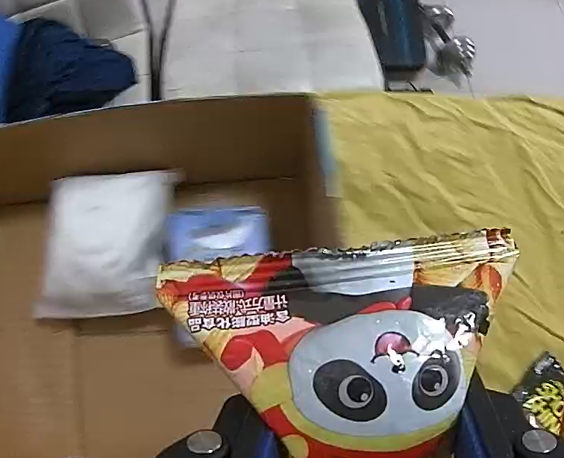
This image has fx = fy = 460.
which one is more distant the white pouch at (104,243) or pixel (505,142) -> pixel (505,142)
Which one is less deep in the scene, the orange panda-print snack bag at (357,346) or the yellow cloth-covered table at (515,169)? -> orange panda-print snack bag
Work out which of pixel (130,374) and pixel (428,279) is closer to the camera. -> pixel (428,279)
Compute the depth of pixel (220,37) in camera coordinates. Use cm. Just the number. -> 87.0
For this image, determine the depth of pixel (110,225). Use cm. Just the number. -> 31.6
